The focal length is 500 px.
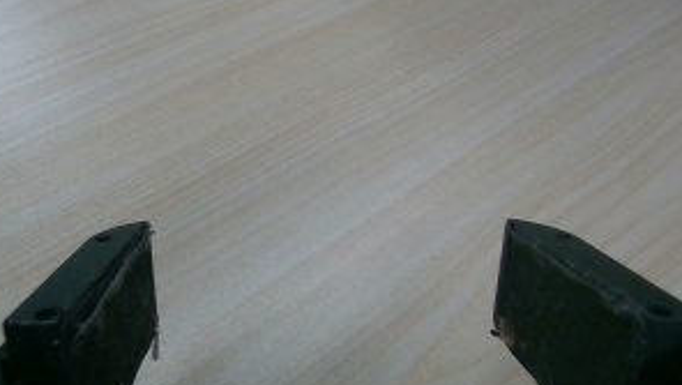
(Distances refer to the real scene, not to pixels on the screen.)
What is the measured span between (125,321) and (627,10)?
9.77 inches

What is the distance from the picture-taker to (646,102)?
0.202 meters

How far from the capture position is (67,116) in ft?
0.525

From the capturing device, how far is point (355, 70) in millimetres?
192

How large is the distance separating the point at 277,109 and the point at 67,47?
0.275ft

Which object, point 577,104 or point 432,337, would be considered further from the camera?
point 577,104

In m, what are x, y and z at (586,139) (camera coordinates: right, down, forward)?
(0.086, -0.018, 0.187)

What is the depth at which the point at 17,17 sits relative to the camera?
0.605 ft

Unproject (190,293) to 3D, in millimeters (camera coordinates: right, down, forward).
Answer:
(-41, 27, 131)

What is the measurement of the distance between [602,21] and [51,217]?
0.755ft

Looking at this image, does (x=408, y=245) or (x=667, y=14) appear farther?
(x=667, y=14)

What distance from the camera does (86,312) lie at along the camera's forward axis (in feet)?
0.210

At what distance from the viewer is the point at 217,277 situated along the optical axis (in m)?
0.135

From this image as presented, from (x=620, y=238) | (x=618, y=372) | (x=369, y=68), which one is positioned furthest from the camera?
(x=369, y=68)

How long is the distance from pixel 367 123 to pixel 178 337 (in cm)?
9.6

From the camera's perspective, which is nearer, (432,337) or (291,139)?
(432,337)

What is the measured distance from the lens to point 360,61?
195mm

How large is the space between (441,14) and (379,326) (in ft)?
0.467

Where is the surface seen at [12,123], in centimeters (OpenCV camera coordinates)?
(-10.8, -2.3, 15.5)

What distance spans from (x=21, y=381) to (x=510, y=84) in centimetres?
18.6

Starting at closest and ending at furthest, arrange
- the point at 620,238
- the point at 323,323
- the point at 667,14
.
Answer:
the point at 323,323 → the point at 620,238 → the point at 667,14

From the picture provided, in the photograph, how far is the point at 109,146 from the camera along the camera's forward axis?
15.6 centimetres

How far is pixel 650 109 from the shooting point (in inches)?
7.89
